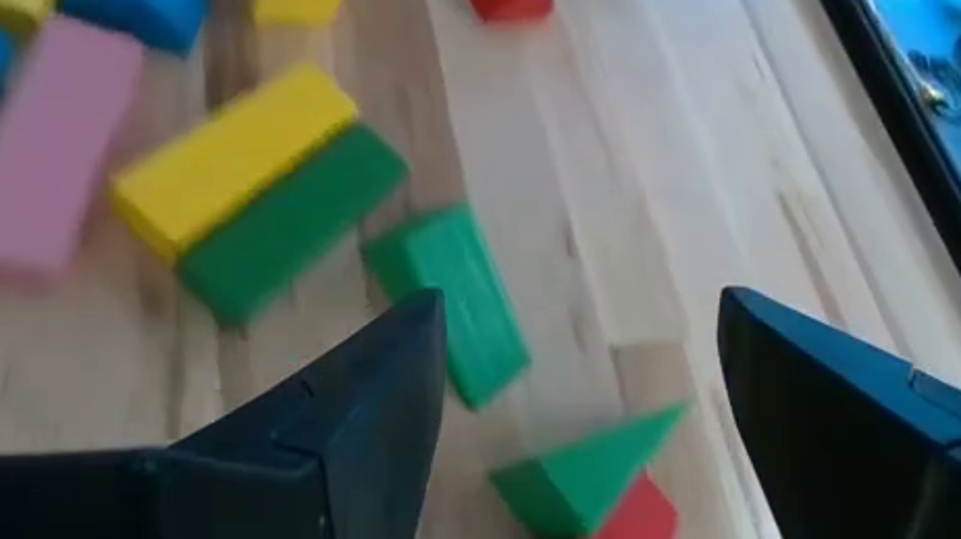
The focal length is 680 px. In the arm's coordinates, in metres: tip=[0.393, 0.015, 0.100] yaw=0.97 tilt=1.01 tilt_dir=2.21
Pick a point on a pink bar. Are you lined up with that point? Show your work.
Pink bar: at (40, 146)
Where the gripper would land if lowered vertically: (383, 449)
Gap right in the picture ≈ -0.105 m
Gap up in the picture ≈ 0.061 m
Picture right, in the arm's axes = (cos(yaw), sin(yaw)) = (cos(0.97), sin(0.97)) = (0.565, 0.825)
Picture up, in the arm's axes = (-sin(yaw), cos(yaw)) = (-0.825, 0.565)
Move = gap right × picture right + gap up × picture up = -0.105 × (0.565, 0.825) + 0.061 × (-0.825, 0.565) = (-0.110, -0.052) m
Target = tip + move = (0.393, 0.015) + (-0.110, -0.052) = (0.283, -0.037) m
Length of the move = √((-0.110)² + (-0.052)²) = 0.122 m
Lined up (within 0.02 m)? 0.122 ≥ 0.02, so no
